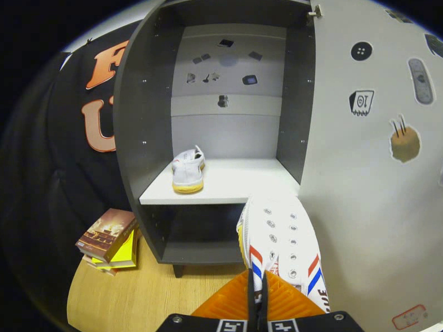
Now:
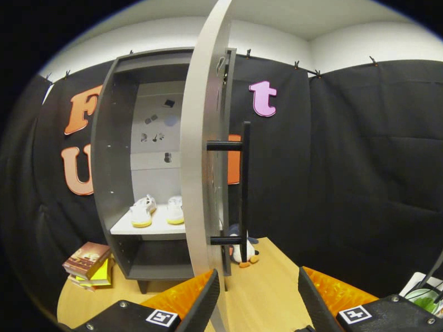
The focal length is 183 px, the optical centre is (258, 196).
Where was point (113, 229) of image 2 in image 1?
[144, 197]
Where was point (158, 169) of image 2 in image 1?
[209, 115]
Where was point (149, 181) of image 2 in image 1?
[196, 129]
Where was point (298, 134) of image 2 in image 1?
hidden
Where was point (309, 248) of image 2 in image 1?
hidden
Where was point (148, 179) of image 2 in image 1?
[195, 127]
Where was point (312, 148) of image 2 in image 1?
hidden
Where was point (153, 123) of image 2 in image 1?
[204, 63]
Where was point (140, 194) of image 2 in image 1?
[182, 146]
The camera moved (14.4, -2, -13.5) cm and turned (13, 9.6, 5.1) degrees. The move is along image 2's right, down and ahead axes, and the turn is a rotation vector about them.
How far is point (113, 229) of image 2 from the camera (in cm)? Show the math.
Same point in image 1: (144, 197)
Lens distortion: too large to triangulate
Depth ≈ 38.2 cm
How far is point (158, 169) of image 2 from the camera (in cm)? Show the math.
Same point in image 1: (209, 115)
Lens distortion: too large to triangulate
Depth ≈ 63.3 cm
